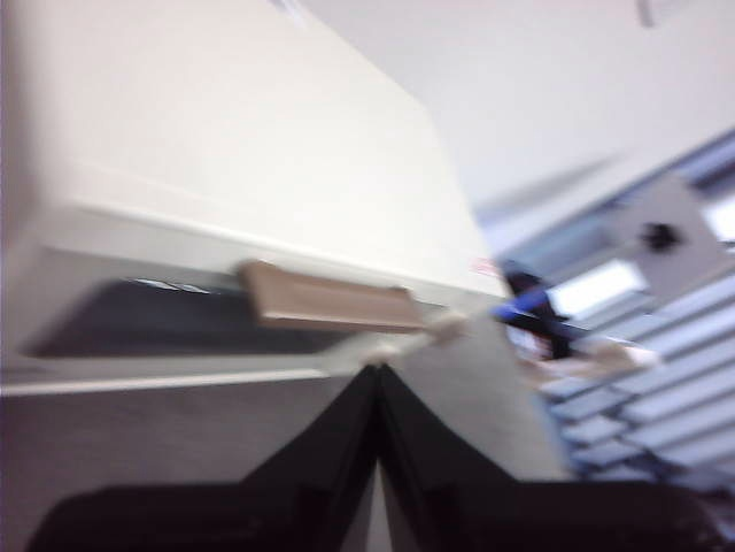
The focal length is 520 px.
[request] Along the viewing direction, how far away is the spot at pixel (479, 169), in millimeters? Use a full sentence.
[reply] The depth of the spot at pixel (479, 169) is 1085 millimeters.
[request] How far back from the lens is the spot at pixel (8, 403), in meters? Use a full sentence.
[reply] The distance from the camera to the spot at pixel (8, 403) is 0.301 meters.
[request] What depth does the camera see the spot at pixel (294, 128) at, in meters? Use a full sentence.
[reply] The spot at pixel (294, 128) has a depth from the camera of 0.290 meters.
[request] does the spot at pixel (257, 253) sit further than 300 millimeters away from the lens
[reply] No.
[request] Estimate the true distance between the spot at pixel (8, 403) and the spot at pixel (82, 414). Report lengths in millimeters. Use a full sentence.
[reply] From the spot at pixel (8, 403) to the spot at pixel (82, 414) it is 42 millimeters.
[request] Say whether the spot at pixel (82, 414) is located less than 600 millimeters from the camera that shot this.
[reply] Yes.
